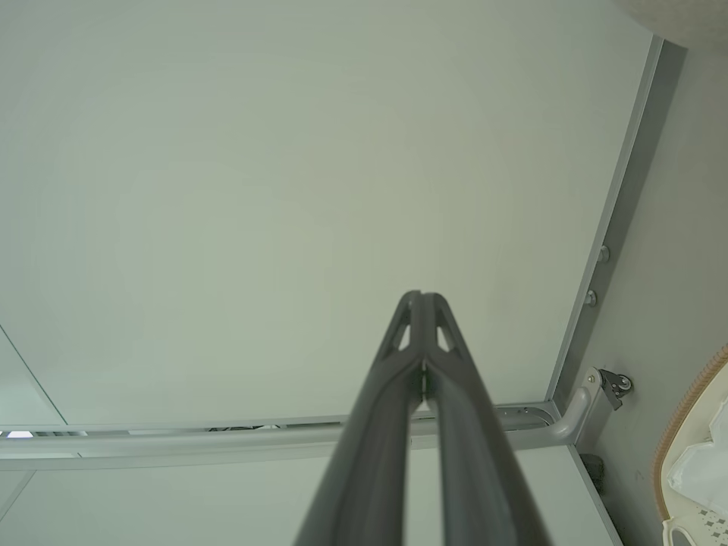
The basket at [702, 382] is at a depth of 35.4 centimetres.
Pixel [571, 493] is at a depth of 68.5 centimetres.
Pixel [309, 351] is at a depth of 80.8 centimetres.
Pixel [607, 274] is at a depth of 74.8 centimetres.
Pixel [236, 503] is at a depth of 72.2 centimetres.
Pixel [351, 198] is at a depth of 64.5 centimetres.
